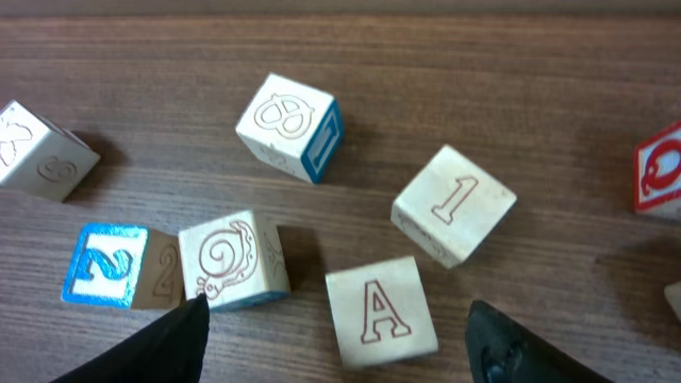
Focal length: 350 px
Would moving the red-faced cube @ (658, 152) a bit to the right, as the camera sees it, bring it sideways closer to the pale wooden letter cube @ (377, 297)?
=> no
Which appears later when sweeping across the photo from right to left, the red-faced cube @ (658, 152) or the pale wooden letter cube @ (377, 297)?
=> the pale wooden letter cube
